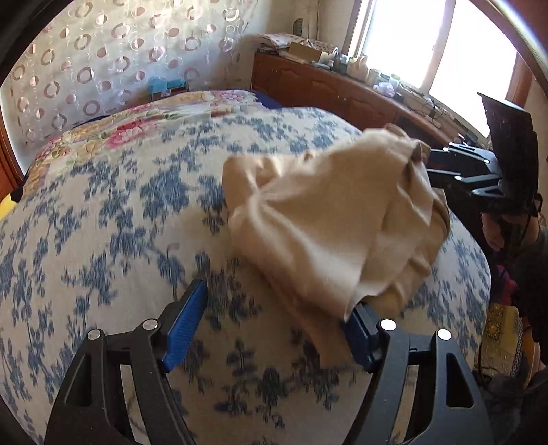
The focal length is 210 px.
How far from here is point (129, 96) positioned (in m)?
1.169

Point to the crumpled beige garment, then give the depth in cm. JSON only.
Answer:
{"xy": [329, 223], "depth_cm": 11.6}

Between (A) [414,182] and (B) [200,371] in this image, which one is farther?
(A) [414,182]

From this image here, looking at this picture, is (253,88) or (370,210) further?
(253,88)

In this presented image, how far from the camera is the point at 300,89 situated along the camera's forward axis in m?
1.368

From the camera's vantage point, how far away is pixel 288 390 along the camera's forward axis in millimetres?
97

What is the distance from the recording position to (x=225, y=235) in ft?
0.518

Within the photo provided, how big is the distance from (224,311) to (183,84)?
1846 millimetres

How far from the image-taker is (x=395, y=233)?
0.373ft

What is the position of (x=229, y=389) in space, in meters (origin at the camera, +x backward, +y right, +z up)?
(-0.093, -0.022, -0.089)

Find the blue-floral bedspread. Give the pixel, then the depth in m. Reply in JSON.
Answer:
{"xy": [103, 223], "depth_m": 0.145}

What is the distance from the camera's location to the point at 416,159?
0.125 metres

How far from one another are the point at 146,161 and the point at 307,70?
62.19 inches

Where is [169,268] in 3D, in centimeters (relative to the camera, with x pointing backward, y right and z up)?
(-13.6, -7.0, -2.7)

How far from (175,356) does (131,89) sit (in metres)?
1.924

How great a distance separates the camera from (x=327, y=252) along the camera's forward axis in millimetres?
105

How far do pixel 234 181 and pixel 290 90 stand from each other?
5.545 feet

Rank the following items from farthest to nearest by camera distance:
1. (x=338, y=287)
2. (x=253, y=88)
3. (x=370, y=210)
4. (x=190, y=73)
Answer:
(x=253, y=88) > (x=190, y=73) > (x=370, y=210) > (x=338, y=287)

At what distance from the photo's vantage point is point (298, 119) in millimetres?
322
